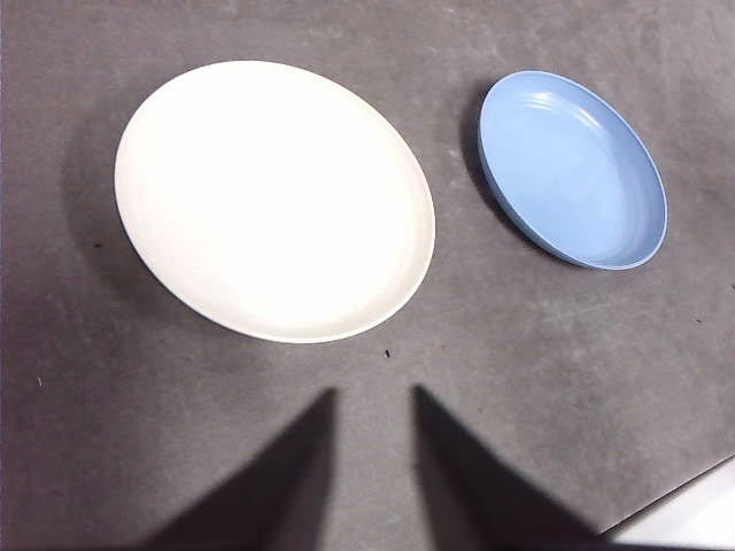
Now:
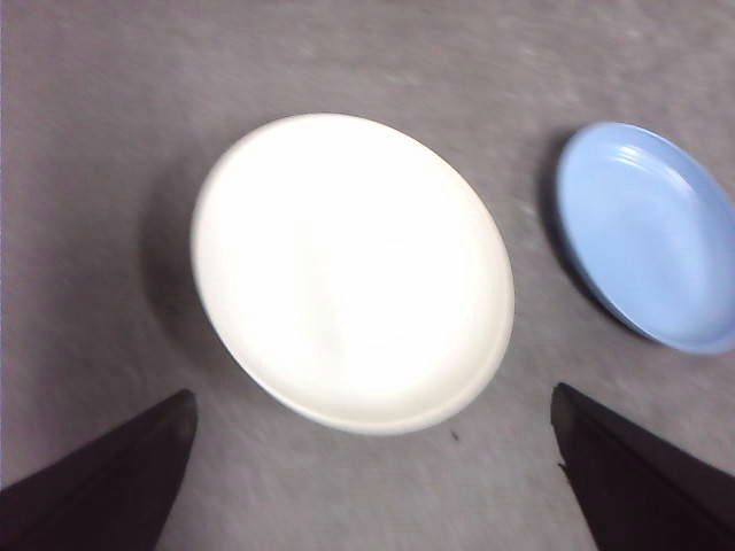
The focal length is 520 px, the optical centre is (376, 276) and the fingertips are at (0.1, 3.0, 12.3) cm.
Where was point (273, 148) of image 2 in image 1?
[196, 90]
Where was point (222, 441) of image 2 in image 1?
[153, 364]
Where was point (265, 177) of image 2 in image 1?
[189, 119]
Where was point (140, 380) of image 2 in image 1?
[67, 310]
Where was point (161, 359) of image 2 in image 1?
[88, 290]
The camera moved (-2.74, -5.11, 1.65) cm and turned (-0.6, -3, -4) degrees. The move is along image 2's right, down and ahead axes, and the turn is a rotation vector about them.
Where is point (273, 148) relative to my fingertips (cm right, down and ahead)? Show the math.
Same point in image 1: (196, 90)
Lens distortion: small
With the camera's turn undone = (196, 90) rotated by (0.6, 3, 4) degrees = (239, 76)
Shift in y = 76 - 148 = -72 px
Pixels from centre = 76 - 276 = -200 px
Depth = (focal length * move down - pixels from centre * move ahead) / shift = (520 * (-5.11) - (-200) * 1.65) / (-72) = (-2657.2 - (-330)) / (-72) = -2327.2 / (-72) = 32.3 cm
Right of the camera = (x - centre x) * depth / focal length = (273 - 376) * 32.3 / 520 = -6.4 cm
Down from the camera = (y - centre y) * depth / focal length = (148 - 276) * 32.3 / 520 = -8.0 cm
Offset = (right, down, depth) - fingertips = (-6.4, -8.0, 32.3) - (0.1, 3.0, 12.3) = (-6.5, -11.0, 20.0) cm
If I closed now, would that point be between the fingertips? no
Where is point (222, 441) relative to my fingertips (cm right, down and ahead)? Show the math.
Same point in image 1: (153, 364)
Lens distortion: small
With the camera's turn undone = (153, 364) rotated by (0.6, 3, 4) degrees = (180, 342)
Shift in y = 342 - 441 = -99 px
Pixels from centre = 342 - 276 = 66 px
Depth = (focal length * move down - pixels from centre * move ahead) / shift = (520 * (-5.11) - 66 * 1.65) / (-99) = (-2657.2 - 108.9) / (-99) = -2766.1 / (-99) = 27.9 cm
Right of the camera = (x - centre x) * depth / focal length = (222 - 376) * 27.9 / 520 = -8.3 cm
Down from the camera = (y - centre y) * depth / focal length = (441 - 276) * 27.9 / 520 = 8.9 cm
Offset = (right, down, depth) - fingertips = (-8.3, 8.9, 27.9) - (0.1, 3.0, 12.3) = (-8.4, 5.9, 15.6) cm
If I closed now, would that point be between the fingertips? no
